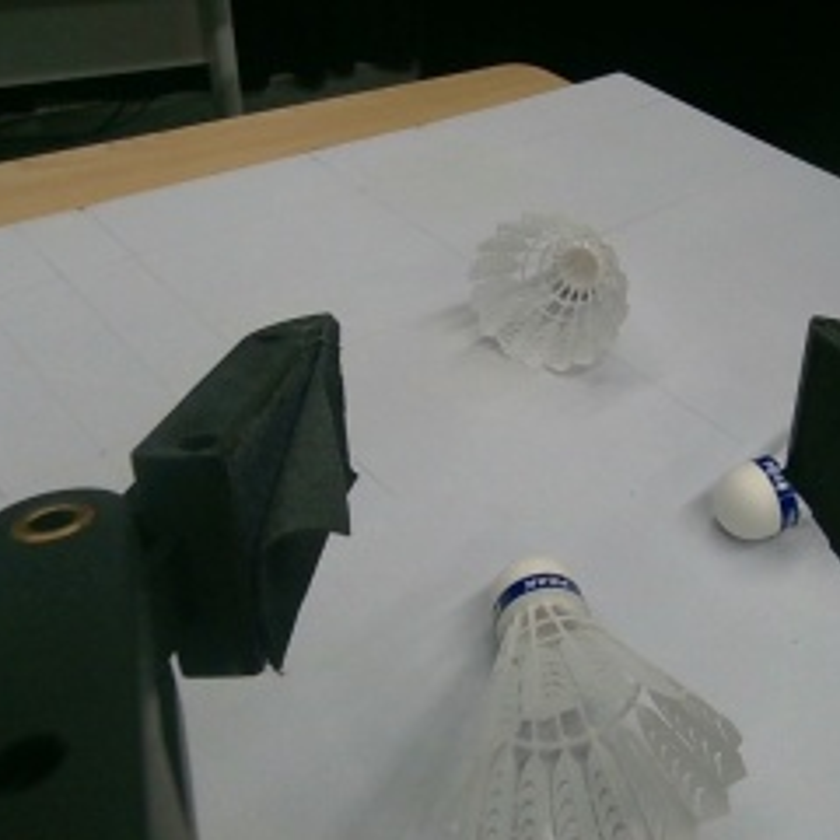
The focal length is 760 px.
* **breadth of the white plastic shuttlecock located at column 551, row 306:** 6.0 centimetres
* **camera depth of the white plastic shuttlecock located at column 551, row 306:** 31.1 centimetres
